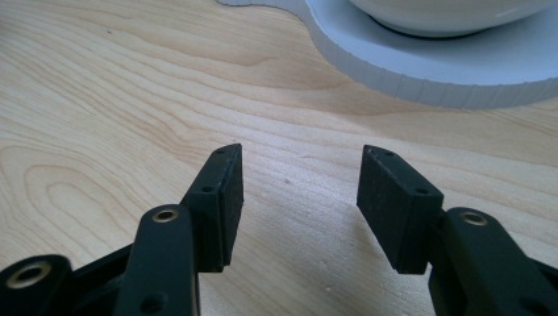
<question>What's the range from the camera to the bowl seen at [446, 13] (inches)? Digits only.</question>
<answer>4.5</answer>
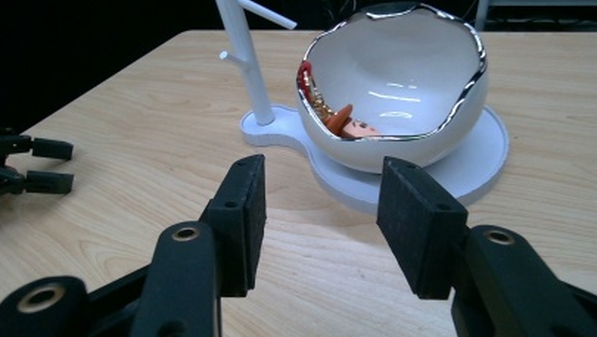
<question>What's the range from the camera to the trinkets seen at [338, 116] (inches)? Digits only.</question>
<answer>9.6</answer>
